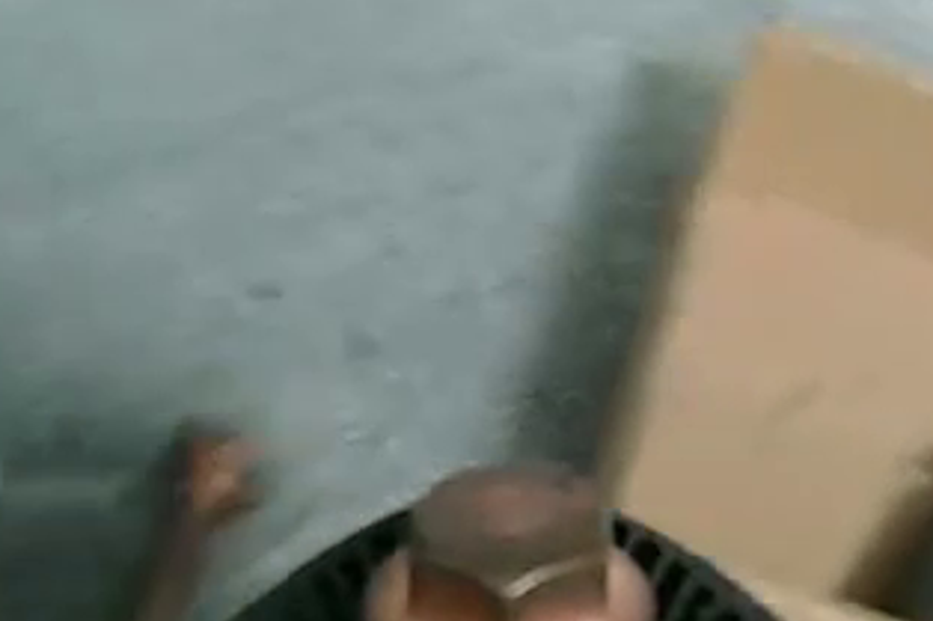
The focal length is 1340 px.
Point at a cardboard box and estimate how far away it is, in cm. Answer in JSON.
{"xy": [913, 283], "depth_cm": 35.0}
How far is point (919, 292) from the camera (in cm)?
34.9
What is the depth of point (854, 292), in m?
0.34
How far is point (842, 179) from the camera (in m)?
0.34
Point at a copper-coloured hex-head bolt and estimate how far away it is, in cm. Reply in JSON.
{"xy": [509, 604], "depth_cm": 9.8}
